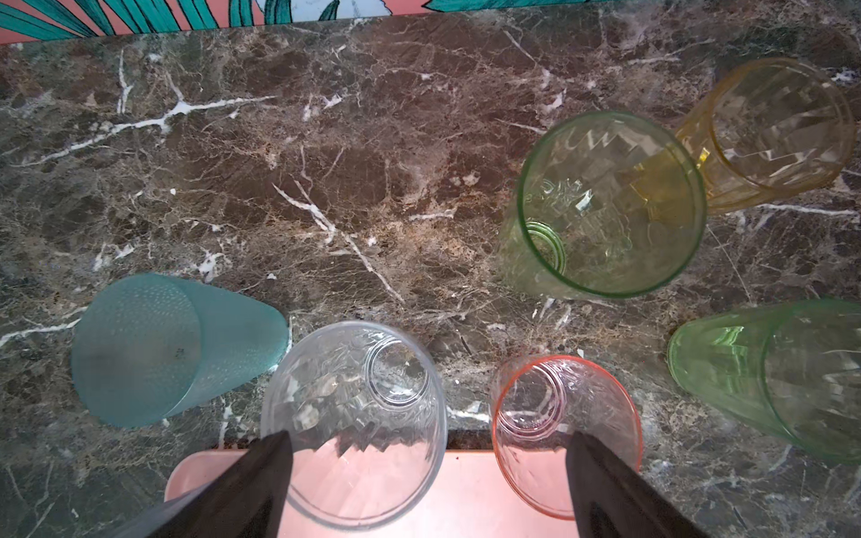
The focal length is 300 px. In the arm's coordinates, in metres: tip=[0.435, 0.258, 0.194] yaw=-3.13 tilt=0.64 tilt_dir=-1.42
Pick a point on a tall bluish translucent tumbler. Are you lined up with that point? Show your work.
Tall bluish translucent tumbler: at (171, 339)
Spot straight below the gripper: (433, 415)
Gap right in the image ≈ -0.150 m
Gap up in the image ≈ 0.032 m
Image right, in the arm's axes = (cos(yaw), sin(yaw)) = (cos(-3.13), sin(-3.13)) = (-1.000, -0.012)
Image up, in the arm's axes = (-sin(yaw), cos(yaw)) = (0.012, -1.000)
Move = gap right * image right + gap up * image up = -0.150 * (-1.000, -0.012) + 0.032 * (0.012, -1.000) = (0.150, -0.030) m
Goal = tip + move = (0.435, 0.258) + (0.150, -0.030) = (0.585, 0.228) m
Distance to move = sqrt(0.150^2 + (-0.030)^2) = 0.153 m
Lined up (within 0.02 m)? 0.153 >= 0.02, so no
